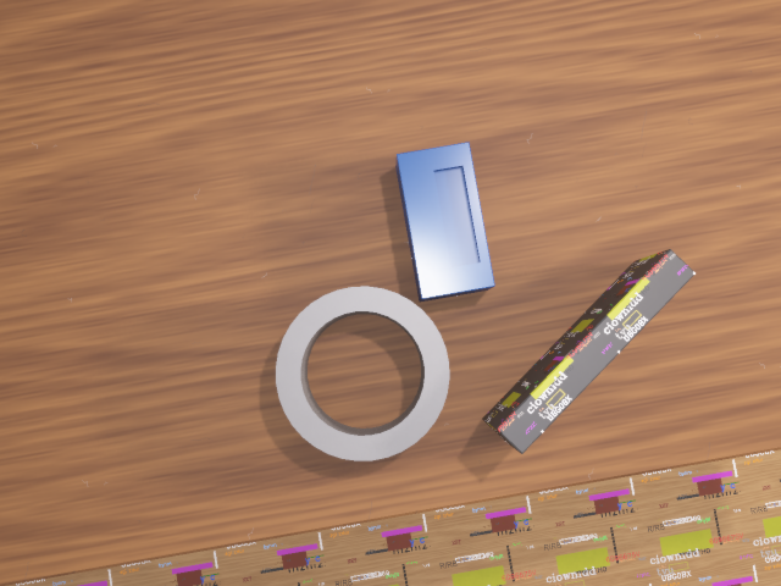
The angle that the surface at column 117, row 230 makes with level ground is 0°.
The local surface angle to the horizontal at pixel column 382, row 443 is 0°.
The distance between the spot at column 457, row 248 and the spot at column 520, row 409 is 11.1 cm.
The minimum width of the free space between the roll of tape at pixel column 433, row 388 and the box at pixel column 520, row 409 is 3.1 cm.
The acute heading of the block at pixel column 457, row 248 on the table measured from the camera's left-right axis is 80°.
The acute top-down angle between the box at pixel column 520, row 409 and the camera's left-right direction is 46°.
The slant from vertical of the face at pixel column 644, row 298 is 90°.
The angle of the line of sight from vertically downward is 4°.
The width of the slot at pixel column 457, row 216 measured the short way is 1.9 cm.
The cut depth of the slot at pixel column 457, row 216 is 0.5 cm.
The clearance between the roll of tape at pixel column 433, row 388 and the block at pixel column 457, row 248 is 0.6 cm.
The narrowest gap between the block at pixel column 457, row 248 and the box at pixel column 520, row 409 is 5.7 cm.
